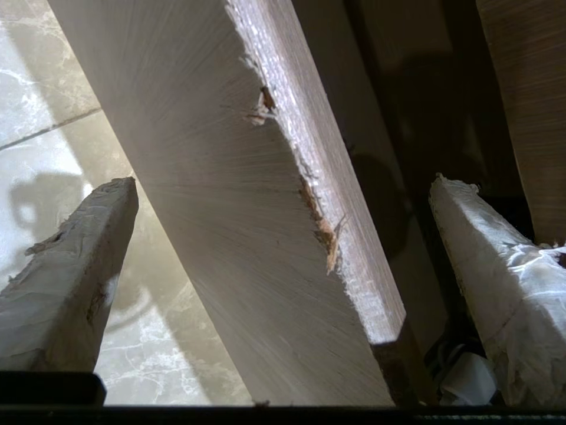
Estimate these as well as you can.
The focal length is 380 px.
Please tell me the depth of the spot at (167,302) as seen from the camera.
49.4 cm
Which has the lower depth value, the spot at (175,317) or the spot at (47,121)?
the spot at (47,121)
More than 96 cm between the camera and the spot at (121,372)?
no
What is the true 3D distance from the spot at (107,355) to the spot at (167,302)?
9.8 cm
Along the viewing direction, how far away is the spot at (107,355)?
46.6 cm
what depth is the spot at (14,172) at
40.8 cm
